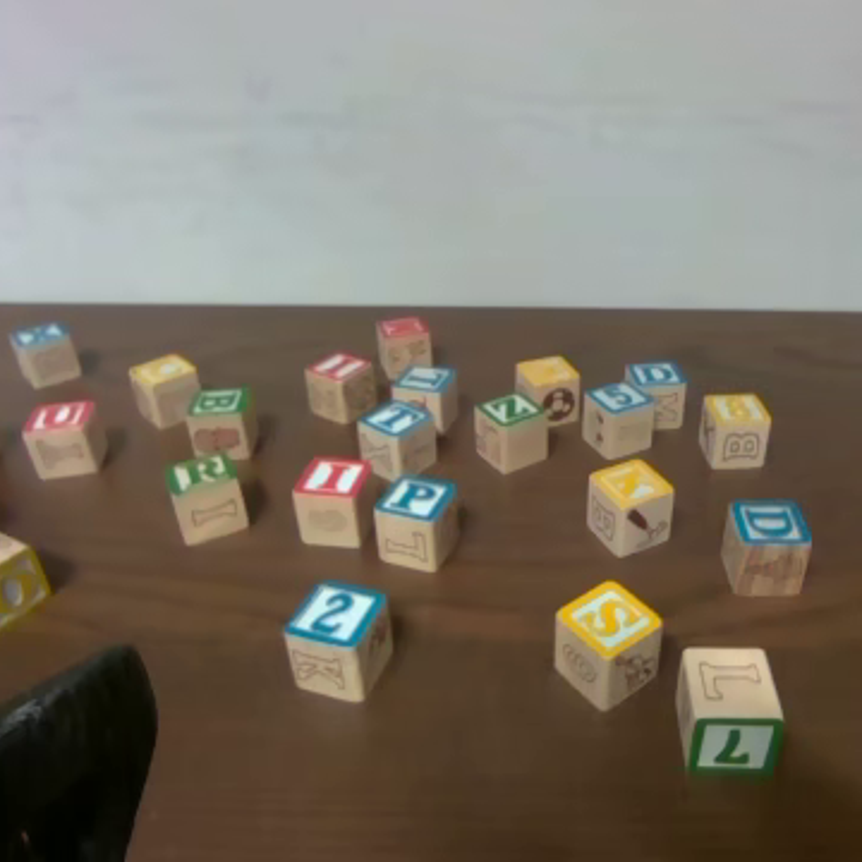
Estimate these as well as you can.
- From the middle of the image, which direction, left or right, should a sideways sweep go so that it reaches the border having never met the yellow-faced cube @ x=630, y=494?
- Left
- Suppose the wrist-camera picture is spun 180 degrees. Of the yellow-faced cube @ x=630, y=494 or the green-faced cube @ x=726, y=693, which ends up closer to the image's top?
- The green-faced cube
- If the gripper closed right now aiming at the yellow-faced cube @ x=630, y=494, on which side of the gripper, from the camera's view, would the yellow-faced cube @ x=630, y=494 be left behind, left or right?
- Right
